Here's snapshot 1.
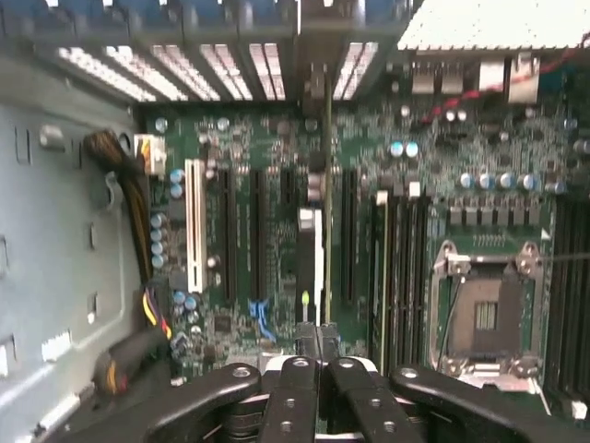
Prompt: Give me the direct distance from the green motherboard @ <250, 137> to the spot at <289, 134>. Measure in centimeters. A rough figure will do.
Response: 3 centimeters

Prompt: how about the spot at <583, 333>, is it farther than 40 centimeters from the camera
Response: no

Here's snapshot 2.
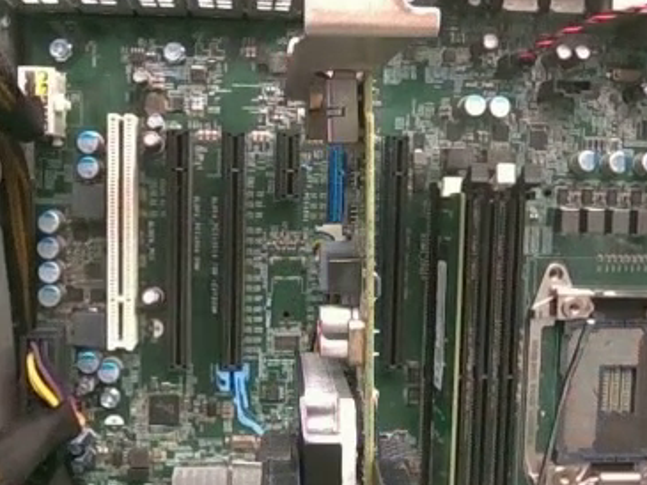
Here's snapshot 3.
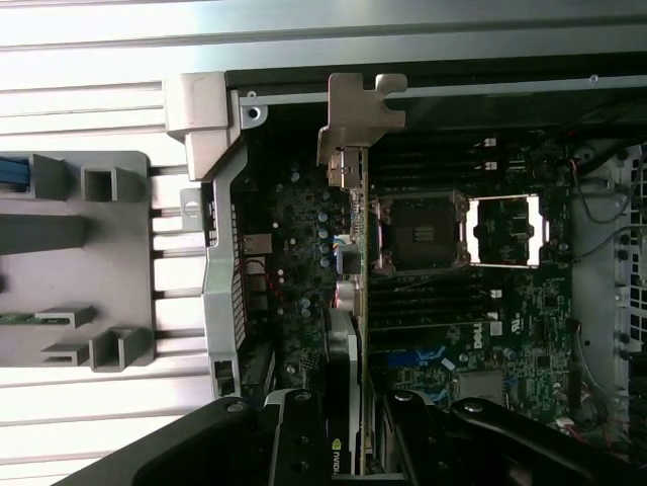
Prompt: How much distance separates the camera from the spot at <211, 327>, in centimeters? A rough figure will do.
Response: 22 centimeters

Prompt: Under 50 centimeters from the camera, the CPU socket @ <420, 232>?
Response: yes

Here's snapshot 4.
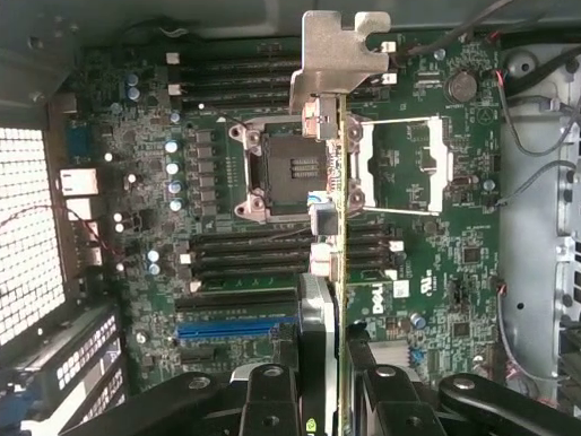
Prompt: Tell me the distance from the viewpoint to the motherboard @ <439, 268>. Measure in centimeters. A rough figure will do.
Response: 33 centimeters

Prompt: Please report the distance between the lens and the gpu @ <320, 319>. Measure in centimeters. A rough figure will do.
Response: 14 centimeters

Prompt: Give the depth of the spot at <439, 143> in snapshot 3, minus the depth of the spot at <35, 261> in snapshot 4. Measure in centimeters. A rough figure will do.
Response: 10 centimeters

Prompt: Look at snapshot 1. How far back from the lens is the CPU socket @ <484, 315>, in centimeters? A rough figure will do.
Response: 25 centimeters

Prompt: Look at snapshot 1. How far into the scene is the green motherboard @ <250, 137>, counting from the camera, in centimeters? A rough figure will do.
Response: 24 centimeters

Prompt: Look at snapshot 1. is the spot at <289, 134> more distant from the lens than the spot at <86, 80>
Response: yes

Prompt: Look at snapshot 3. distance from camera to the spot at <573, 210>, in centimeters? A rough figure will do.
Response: 37 centimeters

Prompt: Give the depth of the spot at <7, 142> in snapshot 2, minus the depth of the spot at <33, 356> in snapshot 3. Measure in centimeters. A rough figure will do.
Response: -16 centimeters

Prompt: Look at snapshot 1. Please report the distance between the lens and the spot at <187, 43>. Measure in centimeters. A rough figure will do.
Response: 14 centimeters

